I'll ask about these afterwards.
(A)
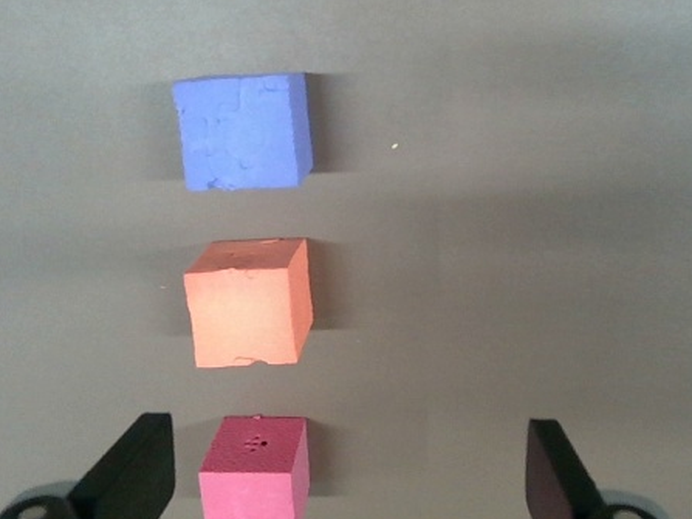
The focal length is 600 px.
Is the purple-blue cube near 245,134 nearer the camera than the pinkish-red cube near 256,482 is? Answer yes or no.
Yes.
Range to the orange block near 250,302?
Depth: 35.2 cm.
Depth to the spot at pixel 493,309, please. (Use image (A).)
It's about 40.3 cm away.
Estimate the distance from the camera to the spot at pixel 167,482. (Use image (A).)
15.7 cm from the camera.
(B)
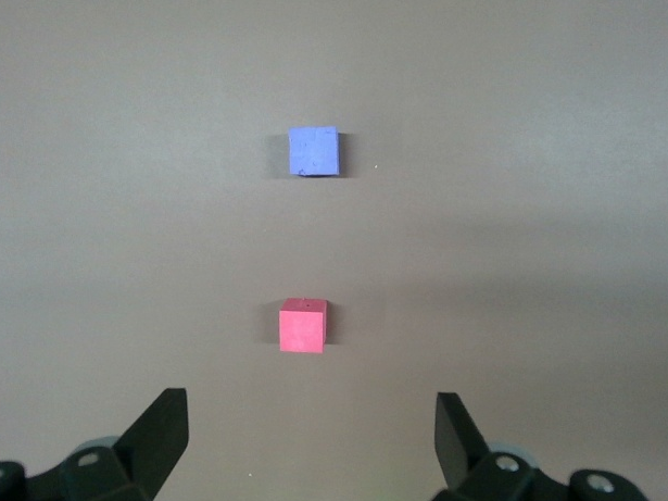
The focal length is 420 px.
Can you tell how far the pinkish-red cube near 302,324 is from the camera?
It's roughly 57.8 cm from the lens.
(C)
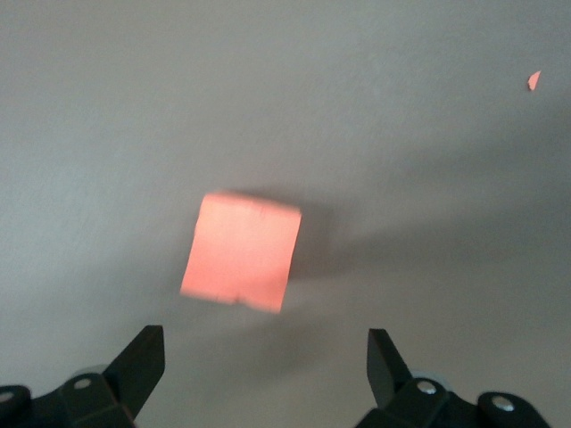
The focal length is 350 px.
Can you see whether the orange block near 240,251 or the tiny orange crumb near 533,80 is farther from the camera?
The tiny orange crumb is the farther one.
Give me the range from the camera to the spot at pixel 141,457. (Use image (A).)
About 13.6 cm.
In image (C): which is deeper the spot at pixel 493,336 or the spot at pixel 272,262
I'd go with the spot at pixel 493,336.
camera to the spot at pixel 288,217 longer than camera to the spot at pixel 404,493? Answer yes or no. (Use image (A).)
No.
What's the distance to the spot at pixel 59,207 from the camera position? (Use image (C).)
25.9 cm or so.
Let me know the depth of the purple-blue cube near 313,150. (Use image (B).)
About 53.9 cm.
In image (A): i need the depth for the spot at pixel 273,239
The spot at pixel 273,239 sits about 40.0 cm away.
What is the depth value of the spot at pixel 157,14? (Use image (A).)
Looks like 35.8 cm.
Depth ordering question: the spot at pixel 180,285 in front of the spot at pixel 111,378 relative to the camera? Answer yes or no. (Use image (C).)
No.
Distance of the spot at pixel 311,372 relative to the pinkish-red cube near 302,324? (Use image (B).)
approx 11.4 cm
